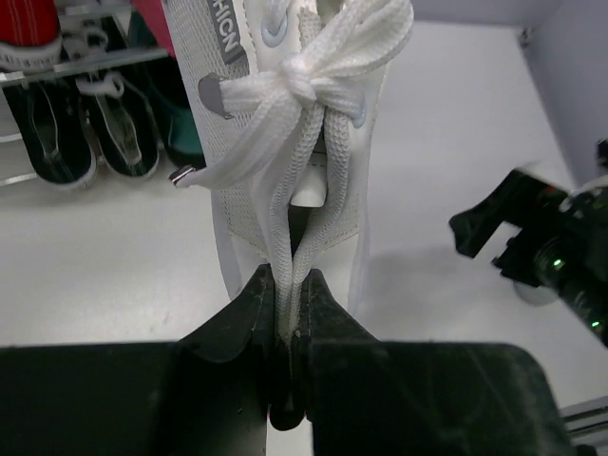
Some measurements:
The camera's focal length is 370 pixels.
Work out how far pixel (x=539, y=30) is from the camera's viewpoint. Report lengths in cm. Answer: 77.0
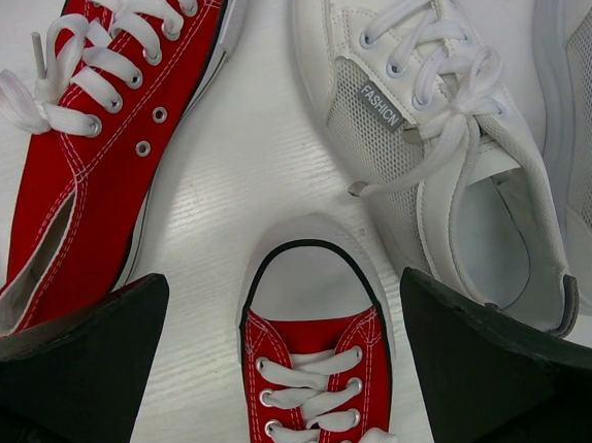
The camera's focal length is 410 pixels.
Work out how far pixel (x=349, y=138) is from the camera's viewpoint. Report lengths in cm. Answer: 21.0
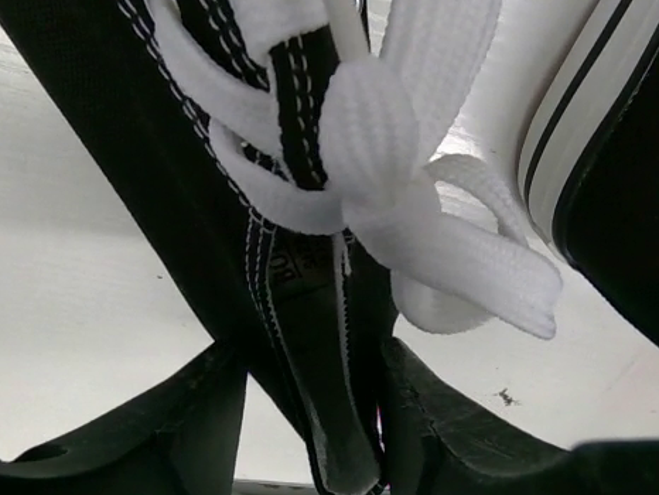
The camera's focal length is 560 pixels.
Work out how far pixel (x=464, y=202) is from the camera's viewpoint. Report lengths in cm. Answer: 17.5
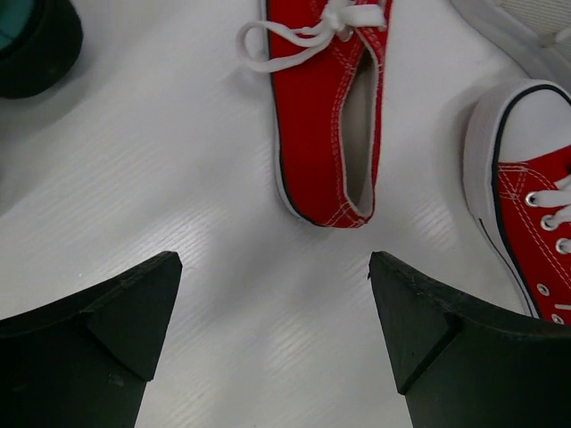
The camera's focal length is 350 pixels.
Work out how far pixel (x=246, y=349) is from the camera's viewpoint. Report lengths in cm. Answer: 24.2
